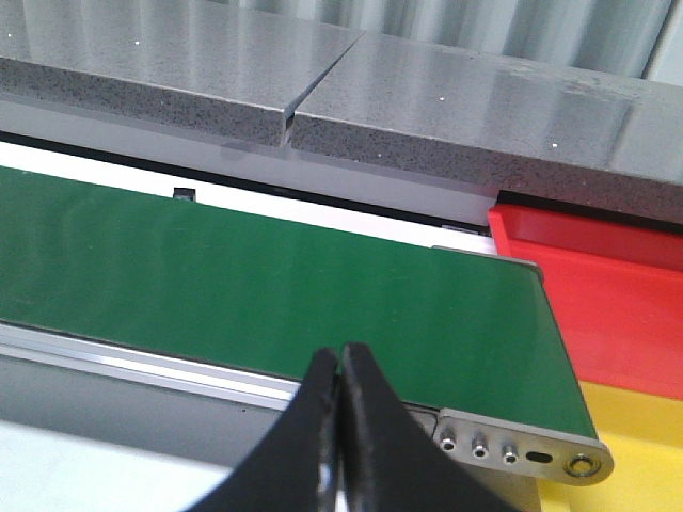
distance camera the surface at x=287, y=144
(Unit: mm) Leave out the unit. 529
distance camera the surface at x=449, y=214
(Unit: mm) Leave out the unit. 551
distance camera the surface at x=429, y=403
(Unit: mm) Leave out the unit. 246
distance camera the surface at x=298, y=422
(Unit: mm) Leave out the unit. 82
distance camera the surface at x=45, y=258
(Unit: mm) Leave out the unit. 298
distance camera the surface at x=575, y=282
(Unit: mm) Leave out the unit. 494
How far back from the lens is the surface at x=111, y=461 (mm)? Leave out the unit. 276
